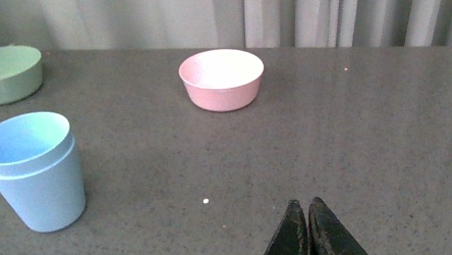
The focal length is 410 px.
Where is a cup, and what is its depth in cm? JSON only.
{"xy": [32, 187], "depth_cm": 34.3}
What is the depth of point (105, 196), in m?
0.425
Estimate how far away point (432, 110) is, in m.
0.563
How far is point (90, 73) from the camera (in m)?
0.658
